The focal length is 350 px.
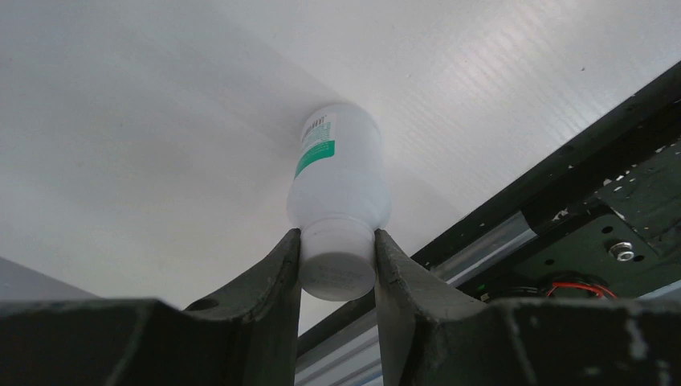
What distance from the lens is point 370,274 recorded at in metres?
0.12

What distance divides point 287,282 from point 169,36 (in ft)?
0.47

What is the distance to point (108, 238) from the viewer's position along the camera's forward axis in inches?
10.31

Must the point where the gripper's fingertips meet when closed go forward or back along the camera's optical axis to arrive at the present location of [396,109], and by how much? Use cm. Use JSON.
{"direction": "forward", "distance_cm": 3.8}

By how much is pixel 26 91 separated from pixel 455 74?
235mm

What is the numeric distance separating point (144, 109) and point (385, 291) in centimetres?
17.1

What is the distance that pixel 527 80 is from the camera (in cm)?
17.4

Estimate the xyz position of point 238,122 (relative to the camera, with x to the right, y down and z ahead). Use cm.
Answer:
(-6.0, -4.2, 19.7)

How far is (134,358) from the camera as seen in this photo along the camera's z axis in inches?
1.36

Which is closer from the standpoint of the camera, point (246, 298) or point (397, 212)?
point (246, 298)

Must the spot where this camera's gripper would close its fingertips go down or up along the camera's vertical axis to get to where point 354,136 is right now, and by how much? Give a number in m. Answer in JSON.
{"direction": "up", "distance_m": 0.045}

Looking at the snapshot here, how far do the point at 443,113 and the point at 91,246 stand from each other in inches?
10.92

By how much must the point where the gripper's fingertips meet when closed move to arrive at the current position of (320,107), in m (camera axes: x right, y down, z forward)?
(-0.011, -0.065, 0.039)

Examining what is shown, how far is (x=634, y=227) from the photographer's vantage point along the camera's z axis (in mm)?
222

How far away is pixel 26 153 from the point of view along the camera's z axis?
0.714 feet

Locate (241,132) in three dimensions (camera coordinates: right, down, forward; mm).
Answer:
(-59, -37, 200)

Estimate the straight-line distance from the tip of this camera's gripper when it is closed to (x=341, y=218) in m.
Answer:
0.02

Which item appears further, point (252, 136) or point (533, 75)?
point (252, 136)

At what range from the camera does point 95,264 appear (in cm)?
28.3

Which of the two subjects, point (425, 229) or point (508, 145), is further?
point (425, 229)

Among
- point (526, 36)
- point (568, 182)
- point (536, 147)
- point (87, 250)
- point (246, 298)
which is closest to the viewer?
point (246, 298)

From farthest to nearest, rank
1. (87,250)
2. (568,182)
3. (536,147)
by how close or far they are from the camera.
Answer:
(87,250)
(568,182)
(536,147)

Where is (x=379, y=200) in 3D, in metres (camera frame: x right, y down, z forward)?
(0.015, 0.002, 0.145)

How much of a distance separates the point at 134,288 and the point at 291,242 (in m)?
0.25

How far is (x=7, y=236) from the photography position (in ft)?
0.88

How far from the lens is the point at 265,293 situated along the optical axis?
0.263ft

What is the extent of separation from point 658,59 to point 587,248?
0.13 meters
